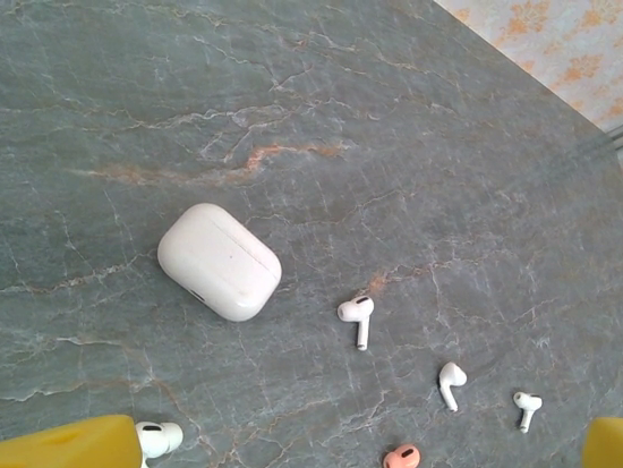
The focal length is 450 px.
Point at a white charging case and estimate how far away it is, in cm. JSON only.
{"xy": [210, 254], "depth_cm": 21.4}
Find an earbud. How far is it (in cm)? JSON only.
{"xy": [356, 311], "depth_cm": 27.4}
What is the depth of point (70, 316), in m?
0.189
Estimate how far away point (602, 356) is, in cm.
48.7
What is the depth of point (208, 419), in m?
0.212
